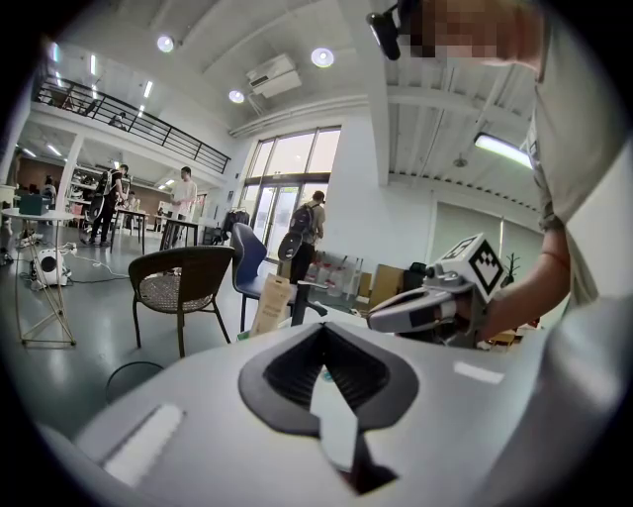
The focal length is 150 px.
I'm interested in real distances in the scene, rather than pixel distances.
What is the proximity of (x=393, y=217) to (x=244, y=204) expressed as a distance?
437.4cm

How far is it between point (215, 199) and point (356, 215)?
16.817 ft

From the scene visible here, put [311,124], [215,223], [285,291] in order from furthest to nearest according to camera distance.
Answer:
[215,223], [311,124], [285,291]

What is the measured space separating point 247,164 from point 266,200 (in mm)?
1717

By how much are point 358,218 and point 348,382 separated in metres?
3.08

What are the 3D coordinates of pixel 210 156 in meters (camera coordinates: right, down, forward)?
(-3.880, -3.348, 4.009)

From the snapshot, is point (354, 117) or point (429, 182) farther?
point (354, 117)

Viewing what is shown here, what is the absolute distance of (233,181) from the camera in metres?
4.44

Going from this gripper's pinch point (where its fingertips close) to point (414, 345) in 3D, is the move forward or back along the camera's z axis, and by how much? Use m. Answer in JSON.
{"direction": "back", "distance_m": 0.049}

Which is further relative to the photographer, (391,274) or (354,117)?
(354,117)

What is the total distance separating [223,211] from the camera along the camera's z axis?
14.756 ft

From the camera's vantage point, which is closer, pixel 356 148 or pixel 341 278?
pixel 341 278

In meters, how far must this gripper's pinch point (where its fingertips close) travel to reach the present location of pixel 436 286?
0.17

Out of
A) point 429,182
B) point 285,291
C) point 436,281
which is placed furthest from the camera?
point 429,182

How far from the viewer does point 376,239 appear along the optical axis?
2.83m

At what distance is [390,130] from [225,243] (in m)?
5.11

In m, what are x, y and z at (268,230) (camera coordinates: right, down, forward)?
(-1.466, -0.613, 4.061)

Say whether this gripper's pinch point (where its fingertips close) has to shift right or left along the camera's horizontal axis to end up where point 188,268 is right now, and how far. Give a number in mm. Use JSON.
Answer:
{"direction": "left", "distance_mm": 507}

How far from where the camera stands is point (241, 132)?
13.699 ft

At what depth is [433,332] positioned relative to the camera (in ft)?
0.57

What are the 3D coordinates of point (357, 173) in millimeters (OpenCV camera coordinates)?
(816, -1715, 3000)

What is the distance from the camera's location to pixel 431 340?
0.17 m

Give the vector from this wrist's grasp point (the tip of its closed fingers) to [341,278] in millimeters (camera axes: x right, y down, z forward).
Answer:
(365, 417, 2441)

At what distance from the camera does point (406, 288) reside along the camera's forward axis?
2.42 m

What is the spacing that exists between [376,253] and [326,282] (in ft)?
3.71

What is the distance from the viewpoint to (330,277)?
8.574 feet

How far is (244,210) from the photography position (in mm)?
4222
